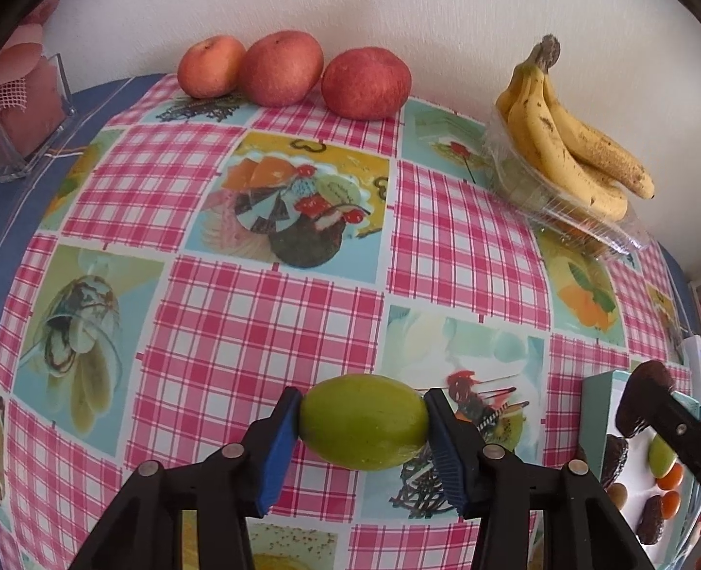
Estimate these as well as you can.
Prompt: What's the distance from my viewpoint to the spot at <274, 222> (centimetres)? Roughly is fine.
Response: approximately 17 centimetres

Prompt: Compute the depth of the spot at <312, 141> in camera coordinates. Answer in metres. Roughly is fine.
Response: approximately 0.21 metres

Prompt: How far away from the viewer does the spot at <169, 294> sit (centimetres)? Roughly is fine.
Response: approximately 14 centimetres

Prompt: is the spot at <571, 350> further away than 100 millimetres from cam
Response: yes

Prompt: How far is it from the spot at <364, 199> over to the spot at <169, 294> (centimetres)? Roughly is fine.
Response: approximately 13 centimetres

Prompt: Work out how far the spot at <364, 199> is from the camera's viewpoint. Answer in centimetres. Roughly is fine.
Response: approximately 19 centimetres

